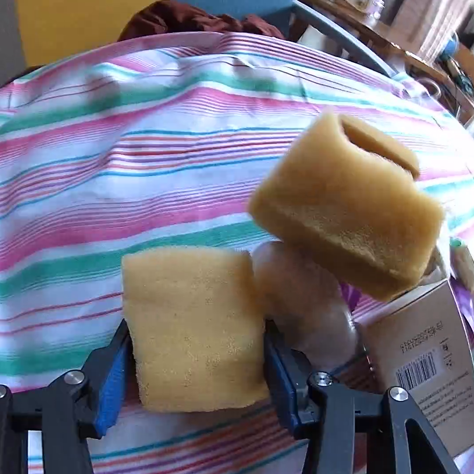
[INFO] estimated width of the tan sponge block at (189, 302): 5.2 centimetres
